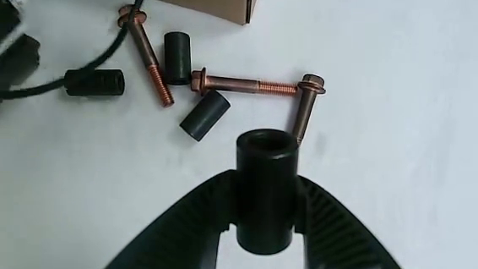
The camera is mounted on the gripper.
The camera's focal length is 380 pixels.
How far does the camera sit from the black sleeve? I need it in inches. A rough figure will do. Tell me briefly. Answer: 5 inches or so.
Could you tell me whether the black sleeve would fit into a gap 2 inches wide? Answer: Yes
